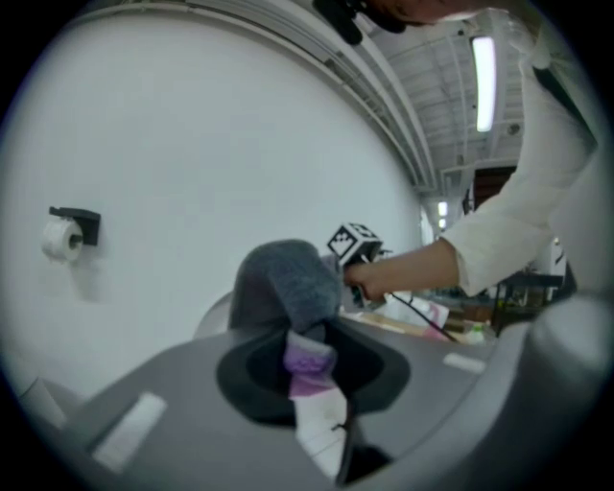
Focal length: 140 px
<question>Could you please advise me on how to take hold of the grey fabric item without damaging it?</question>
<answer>Pinch a fold gently.</answer>
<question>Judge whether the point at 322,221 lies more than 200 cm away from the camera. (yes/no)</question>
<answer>No</answer>
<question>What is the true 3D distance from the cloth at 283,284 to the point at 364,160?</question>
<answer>136.7 cm</answer>
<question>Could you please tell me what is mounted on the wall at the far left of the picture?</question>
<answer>A toilet paper roll on a black holder.</answer>
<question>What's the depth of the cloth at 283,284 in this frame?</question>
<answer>Roughly 9.5 cm from the viewpoint.</answer>
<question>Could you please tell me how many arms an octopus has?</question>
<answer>An octopus has eight arms.</answer>
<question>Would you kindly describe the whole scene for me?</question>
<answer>This is a wide-angle view of an indoor space with a large pale wall and bright ceiling lights. A person in a light-coloured sleeve is reaching in from the right, holding a device with a black-and-white patterned marker block. Grey fabric sits near the middle, and a grey gripper fills the foreground.</answer>
